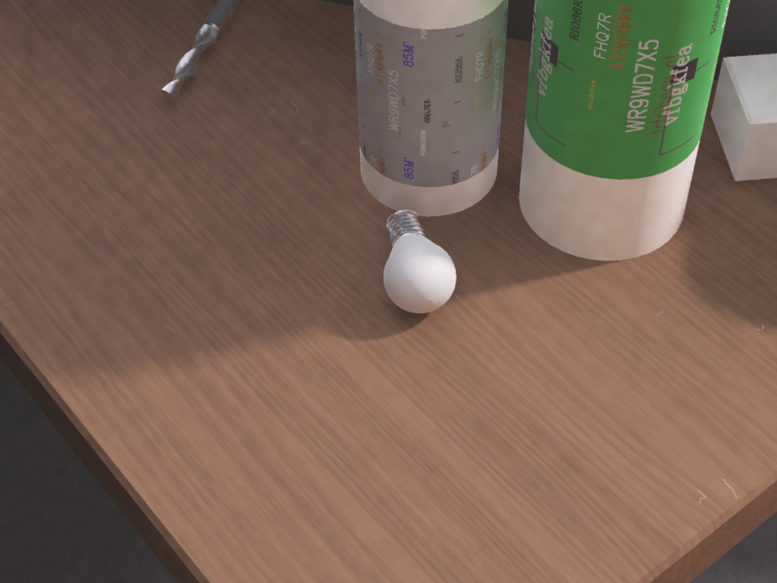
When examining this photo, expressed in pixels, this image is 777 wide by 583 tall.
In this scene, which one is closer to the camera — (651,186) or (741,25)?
(651,186)

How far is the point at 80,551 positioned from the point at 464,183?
1.042 m

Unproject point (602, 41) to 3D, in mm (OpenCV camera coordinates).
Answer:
(64, -75, 410)

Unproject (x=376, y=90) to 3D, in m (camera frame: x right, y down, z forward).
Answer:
(-0.004, -0.067, 0.461)

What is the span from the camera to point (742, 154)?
0.494 m

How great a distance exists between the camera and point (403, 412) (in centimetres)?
44.0

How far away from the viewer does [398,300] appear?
455mm

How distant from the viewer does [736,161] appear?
1.640ft

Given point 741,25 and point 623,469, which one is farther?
point 741,25

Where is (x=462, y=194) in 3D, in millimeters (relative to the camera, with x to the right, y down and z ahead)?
(27, -35, 492)

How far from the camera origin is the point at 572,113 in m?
0.437

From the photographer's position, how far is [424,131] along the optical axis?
0.465m

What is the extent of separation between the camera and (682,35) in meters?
0.408

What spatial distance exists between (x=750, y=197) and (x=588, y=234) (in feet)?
0.231

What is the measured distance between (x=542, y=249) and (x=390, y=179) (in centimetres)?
5.9

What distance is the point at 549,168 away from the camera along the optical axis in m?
0.462

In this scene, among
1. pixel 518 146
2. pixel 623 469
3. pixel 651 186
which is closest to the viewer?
pixel 623 469

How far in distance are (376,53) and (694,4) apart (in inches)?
4.13

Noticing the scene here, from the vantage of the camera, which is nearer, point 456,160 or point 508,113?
point 456,160

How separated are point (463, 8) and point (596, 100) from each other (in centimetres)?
5.1

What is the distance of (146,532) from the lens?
1.416 ft

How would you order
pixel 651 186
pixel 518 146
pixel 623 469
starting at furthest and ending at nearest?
pixel 518 146 → pixel 651 186 → pixel 623 469

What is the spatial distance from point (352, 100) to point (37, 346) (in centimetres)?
15.9
